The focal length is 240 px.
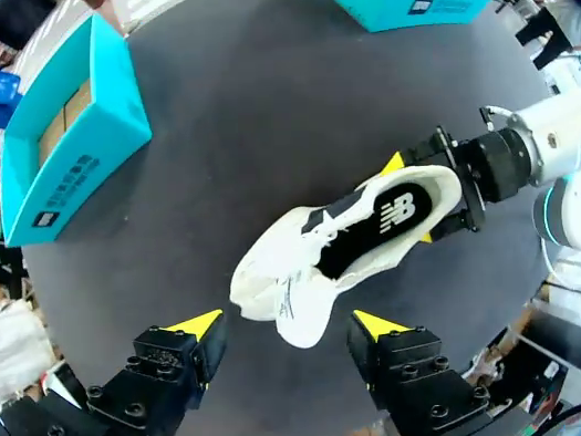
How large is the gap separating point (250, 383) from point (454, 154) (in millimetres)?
439

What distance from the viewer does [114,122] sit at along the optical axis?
0.224 metres

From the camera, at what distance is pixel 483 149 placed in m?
0.173

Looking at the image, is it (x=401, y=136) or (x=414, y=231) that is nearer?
(x=414, y=231)

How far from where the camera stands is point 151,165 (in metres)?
0.311

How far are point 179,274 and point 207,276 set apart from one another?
0.149ft

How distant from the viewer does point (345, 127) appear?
306 millimetres

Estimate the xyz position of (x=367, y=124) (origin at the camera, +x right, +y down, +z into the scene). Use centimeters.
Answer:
(11.1, -13.5, 30.5)

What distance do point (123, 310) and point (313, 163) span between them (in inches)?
15.82

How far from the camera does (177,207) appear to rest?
0.310 meters

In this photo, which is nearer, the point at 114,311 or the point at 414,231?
the point at 414,231

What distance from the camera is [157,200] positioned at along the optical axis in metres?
0.311

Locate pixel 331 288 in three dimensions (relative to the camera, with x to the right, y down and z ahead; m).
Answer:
(0.044, 0.075, 0.242)

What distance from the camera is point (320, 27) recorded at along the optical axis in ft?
1.002

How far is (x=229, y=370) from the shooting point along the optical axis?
1.013ft

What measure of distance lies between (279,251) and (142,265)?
0.236 meters

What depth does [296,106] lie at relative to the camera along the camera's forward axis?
0.307m

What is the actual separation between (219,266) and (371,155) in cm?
26.1

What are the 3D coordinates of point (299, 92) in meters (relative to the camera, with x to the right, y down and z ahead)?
(0.013, -0.183, 0.307)

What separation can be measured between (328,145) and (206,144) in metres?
0.172

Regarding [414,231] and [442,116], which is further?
[442,116]
